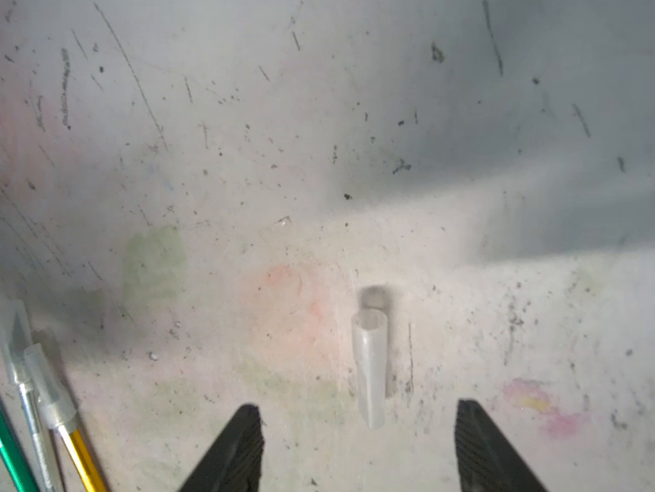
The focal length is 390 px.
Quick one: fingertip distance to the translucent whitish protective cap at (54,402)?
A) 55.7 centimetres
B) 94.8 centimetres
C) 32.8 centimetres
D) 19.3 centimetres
D)
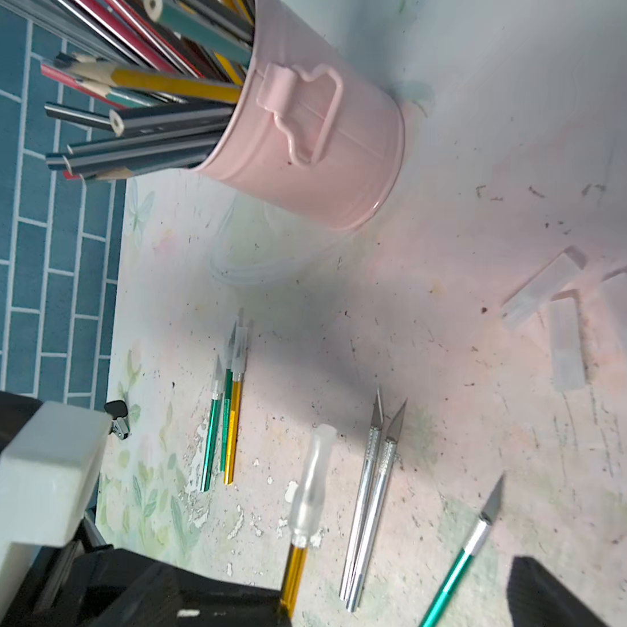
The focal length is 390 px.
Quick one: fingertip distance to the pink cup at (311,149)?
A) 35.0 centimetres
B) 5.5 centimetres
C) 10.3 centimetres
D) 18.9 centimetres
D)
